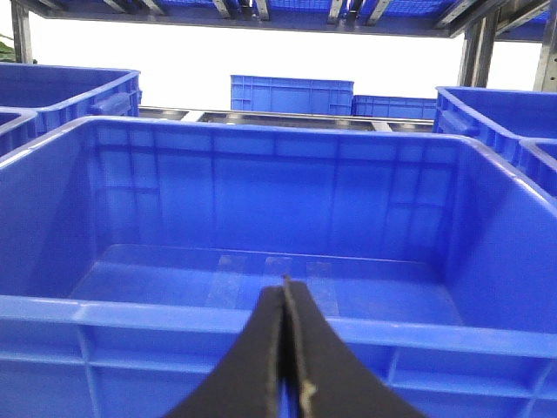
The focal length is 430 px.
Prompt: Work out how far the spot at pixel 211,299 is from the camera's viewpoint.
A) 12.0 centimetres
B) 18.6 centimetres
C) 28.9 centimetres
D) 44.8 centimetres
Response: D)

Prompt: Verify: the spot at pixel 70,368 has smaller depth from the camera than the spot at pixel 399,190.
A) No
B) Yes
Response: B)

Prompt: Between the spot at pixel 446,401 and the spot at pixel 543,157, which is further from where the shot was taken?
A) the spot at pixel 446,401
B) the spot at pixel 543,157
Response: B)

Prompt: How far from the camera would you say the spot at pixel 190,313 is?
A) 2.0 centimetres
B) 4.3 centimetres
C) 9.0 centimetres
D) 18.9 centimetres
Response: D)

Prompt: i need the depth for the spot at pixel 367,356
A) 19.0 centimetres
B) 9.0 centimetres
Response: A)

Prompt: Let me check the distance from the spot at pixel 543,157 to the spot at pixel 190,313.
A) 39.4 centimetres
B) 22.1 centimetres
Response: A)

